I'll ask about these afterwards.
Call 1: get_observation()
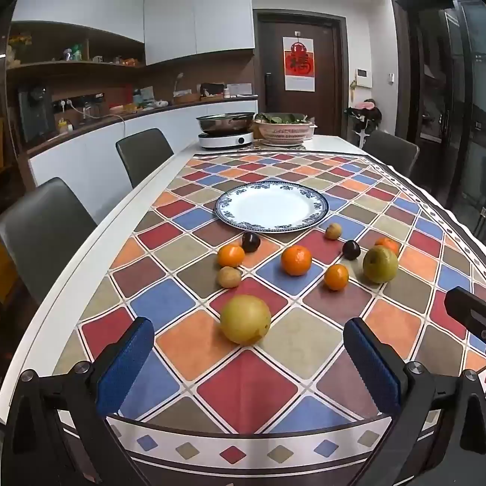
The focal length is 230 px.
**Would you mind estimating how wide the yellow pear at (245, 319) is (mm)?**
47 mm

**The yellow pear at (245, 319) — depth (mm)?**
196 mm

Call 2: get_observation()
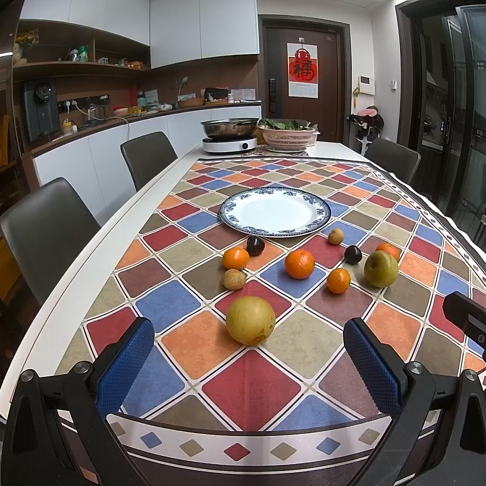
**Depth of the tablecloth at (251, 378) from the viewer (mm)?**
193 mm

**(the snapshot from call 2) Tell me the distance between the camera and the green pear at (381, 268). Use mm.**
254 mm

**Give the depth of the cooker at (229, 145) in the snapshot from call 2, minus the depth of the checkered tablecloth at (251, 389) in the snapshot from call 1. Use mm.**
691 mm

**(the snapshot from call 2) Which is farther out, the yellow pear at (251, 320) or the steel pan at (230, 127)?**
the steel pan

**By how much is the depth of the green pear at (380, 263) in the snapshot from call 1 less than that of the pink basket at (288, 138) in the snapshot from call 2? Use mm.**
594 mm

